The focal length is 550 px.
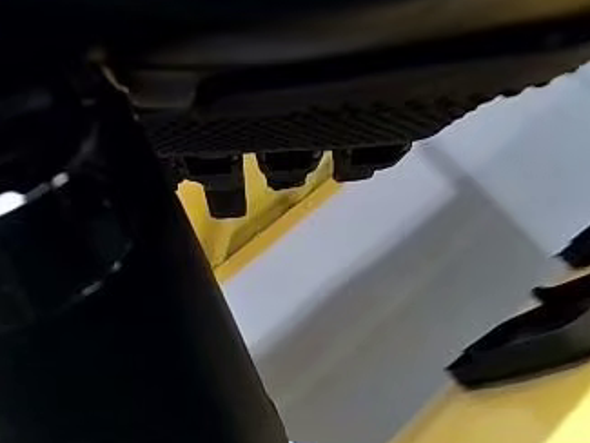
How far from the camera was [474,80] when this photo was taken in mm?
64

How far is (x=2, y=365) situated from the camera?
54 mm

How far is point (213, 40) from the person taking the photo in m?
0.054

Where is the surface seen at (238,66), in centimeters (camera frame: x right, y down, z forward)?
(-0.6, -1.6, 5.7)

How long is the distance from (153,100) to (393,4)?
2.6 centimetres

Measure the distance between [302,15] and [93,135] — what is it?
0.92 inches

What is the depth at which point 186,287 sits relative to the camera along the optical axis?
0.205ft

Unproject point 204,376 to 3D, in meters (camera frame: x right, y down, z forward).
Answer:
(-0.011, 0.018, 0.063)

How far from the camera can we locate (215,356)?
0.065m

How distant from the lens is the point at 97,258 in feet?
0.182

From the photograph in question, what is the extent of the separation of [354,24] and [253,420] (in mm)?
48

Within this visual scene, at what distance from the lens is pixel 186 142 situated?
0.072 metres

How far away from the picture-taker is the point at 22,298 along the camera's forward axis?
53mm

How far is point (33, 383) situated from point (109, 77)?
1.33 inches

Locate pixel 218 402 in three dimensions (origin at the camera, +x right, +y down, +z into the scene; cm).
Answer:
(-0.9, 2.2, 6.4)

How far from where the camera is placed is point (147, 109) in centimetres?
6.2
